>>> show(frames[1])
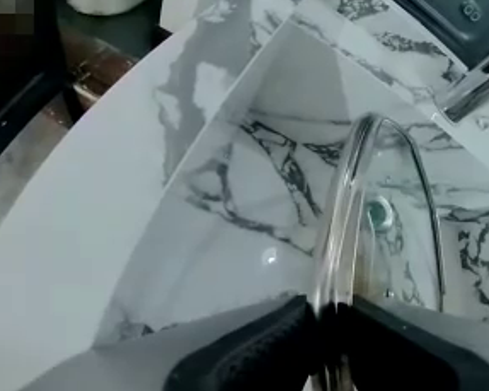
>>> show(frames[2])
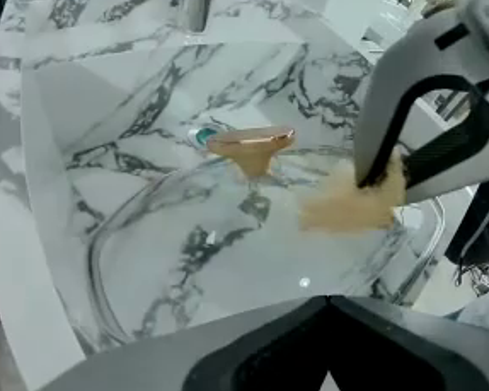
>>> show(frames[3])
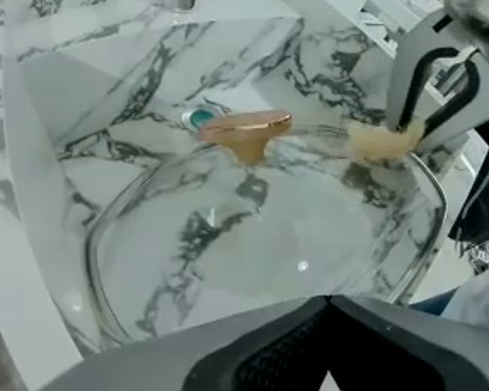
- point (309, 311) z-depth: 9.7 cm.
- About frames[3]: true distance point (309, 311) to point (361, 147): 13.4 cm.
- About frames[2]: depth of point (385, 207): 12.3 cm.
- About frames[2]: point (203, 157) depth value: 37.4 cm.
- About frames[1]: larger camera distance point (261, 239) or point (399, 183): Point (399, 183).
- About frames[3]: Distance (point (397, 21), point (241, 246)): 71.0 cm.
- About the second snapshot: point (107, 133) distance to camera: 34.6 cm.
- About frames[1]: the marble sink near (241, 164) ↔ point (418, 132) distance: 19.3 cm.
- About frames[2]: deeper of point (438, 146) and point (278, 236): Point (278, 236).
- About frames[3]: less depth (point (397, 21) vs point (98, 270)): Point (98, 270).
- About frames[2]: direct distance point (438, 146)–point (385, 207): 4.9 cm.
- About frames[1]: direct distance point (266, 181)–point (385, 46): 20.6 cm.
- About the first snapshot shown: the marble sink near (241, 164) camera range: 27.4 cm.
